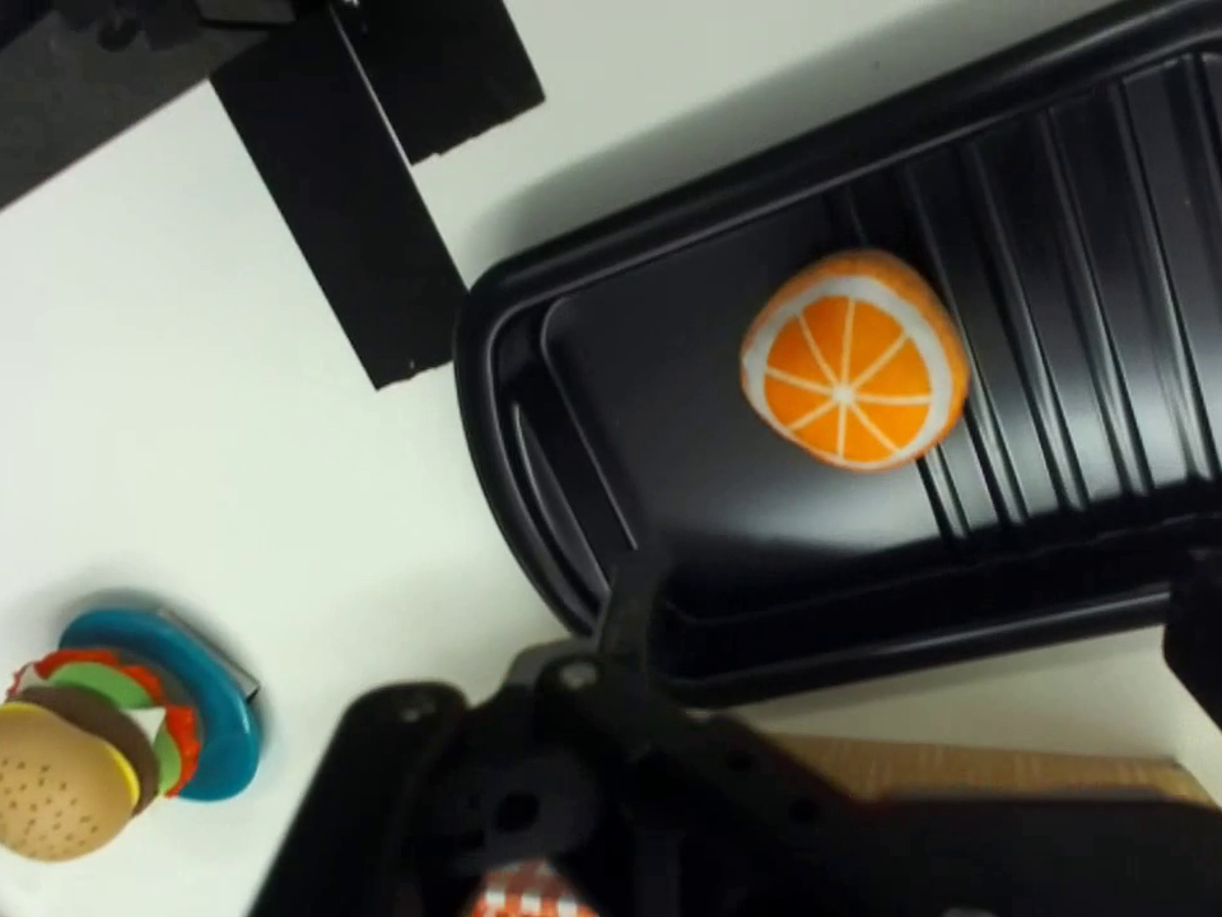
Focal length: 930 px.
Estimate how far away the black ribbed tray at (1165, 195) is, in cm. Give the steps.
Actual size ≈ 15.5 cm
Edges: (920, 86), (1029, 644)
Size in pixels = sqrt((1029 - 920)^2 + (644 - 86)^2) = 569 px
Distance = focal length * actual size / size in pixels = 930 * 15.5 / 569 = 25.3 cm
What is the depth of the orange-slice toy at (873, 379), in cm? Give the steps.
Actual size ≈ 5.5 cm
Edges: (782, 288), (936, 442)
Size in pixels = sqrt((936 - 782)^2 + (442 - 288)^2) = 218 px
Distance = focal length * actual size / size in pixels = 930 * 5.5 / 218 = 23.5 cm
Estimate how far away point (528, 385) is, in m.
0.282
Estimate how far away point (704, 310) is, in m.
0.275
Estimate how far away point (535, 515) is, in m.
0.286
